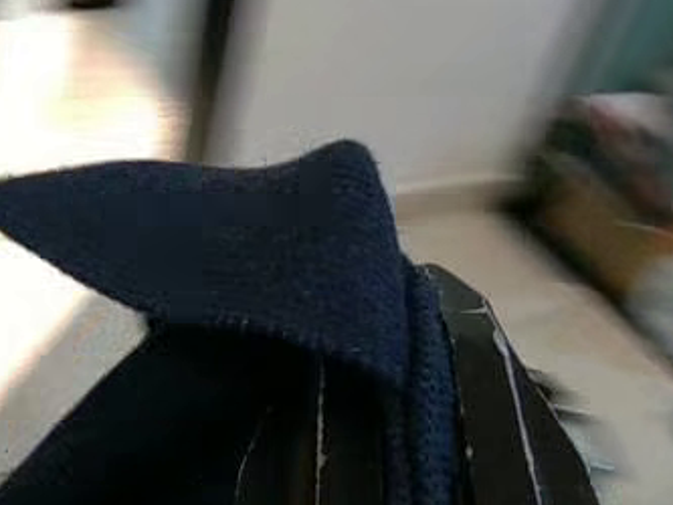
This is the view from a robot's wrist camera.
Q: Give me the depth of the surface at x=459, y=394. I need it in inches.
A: 3.0
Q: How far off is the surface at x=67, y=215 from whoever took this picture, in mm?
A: 104
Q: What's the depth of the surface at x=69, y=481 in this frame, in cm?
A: 10.0
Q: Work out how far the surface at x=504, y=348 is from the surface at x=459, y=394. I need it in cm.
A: 0.8
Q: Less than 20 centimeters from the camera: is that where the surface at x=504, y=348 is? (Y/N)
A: Y
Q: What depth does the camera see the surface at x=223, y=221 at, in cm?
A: 9.9
